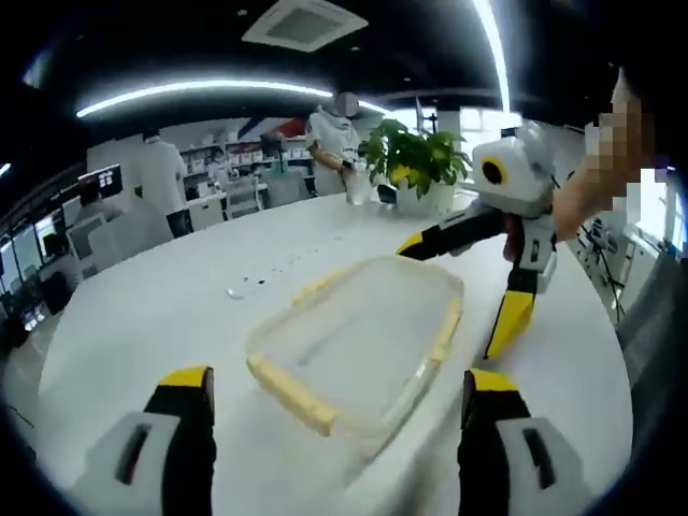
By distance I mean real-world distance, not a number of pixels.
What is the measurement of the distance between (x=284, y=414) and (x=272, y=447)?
33mm

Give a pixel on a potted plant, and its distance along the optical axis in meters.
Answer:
[417,161], 0.607 meters

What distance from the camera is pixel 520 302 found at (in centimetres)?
11.8

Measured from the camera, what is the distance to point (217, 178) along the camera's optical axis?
12.997 feet

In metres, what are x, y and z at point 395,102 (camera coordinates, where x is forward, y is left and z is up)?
(4.632, -1.362, 4.204)

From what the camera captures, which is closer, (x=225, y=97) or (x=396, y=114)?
(x=225, y=97)

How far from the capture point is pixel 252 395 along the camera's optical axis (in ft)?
0.550

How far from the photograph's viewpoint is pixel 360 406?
0.157 meters

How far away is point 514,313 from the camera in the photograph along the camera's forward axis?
0.117 metres

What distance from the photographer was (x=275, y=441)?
12.8 centimetres

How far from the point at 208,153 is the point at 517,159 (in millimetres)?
5459

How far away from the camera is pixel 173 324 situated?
0.833ft

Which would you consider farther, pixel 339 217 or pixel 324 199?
pixel 324 199

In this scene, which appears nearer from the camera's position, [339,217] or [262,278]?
[262,278]

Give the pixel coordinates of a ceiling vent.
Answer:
[304, 23]

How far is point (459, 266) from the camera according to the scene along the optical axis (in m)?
0.379

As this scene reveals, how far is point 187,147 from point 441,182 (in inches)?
205.20

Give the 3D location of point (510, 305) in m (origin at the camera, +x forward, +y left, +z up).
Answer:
(0.120, -0.113, -0.027)

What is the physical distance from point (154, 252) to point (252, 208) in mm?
2451
